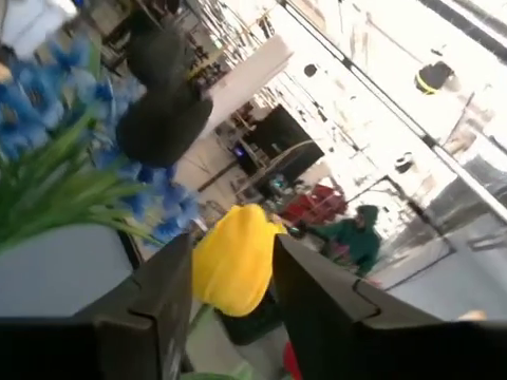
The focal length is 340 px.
Prompt: find the forward offset of the bloom seen at <224, 301> from the fingertips along the gripper's pointing direction
Response: 0.6 centimetres

Prompt: pointing at the bloom seen at <224, 301>: required horizontal and vertical move
1) left: 0.3 centimetres, then down: 2.5 centimetres
2) left: 0.3 centimetres, then up: 2.5 centimetres
Response: 1) left: 0.3 centimetres, then down: 2.5 centimetres

